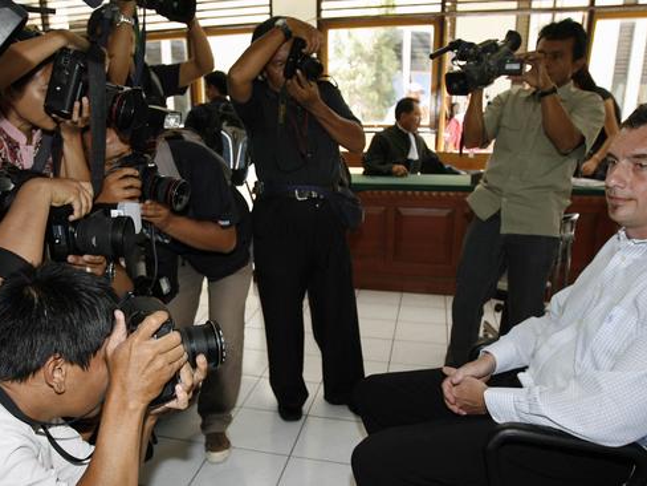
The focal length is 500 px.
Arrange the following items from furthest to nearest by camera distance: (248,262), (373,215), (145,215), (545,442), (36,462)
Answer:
1. (373,215)
2. (248,262)
3. (145,215)
4. (545,442)
5. (36,462)

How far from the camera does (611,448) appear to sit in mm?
1124

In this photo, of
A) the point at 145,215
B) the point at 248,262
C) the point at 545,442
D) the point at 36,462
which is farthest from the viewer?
the point at 248,262

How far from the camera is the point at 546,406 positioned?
119cm

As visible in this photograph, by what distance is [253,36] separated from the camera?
2.00 meters

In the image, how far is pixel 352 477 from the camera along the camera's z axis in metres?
1.97

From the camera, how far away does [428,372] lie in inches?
64.0

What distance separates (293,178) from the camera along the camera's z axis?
2051 millimetres

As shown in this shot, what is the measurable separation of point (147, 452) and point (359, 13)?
4.97 m

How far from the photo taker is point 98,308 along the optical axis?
0.92 m

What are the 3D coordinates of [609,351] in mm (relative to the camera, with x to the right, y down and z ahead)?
(698, 264, 1244)

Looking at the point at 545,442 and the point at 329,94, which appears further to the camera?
the point at 329,94

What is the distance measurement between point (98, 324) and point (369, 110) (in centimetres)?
533

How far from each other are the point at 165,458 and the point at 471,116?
2020 millimetres

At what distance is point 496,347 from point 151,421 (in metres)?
1.04

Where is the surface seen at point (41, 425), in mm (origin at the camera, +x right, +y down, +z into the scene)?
(-556, 360, 983)

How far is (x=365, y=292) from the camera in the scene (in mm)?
3954

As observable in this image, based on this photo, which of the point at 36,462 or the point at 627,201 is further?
the point at 627,201

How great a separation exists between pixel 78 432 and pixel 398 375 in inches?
37.1

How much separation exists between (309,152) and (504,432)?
1281 millimetres

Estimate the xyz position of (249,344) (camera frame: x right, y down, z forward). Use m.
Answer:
(-0.46, 0.63, 3.10)

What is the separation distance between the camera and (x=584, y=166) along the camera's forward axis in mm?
3686
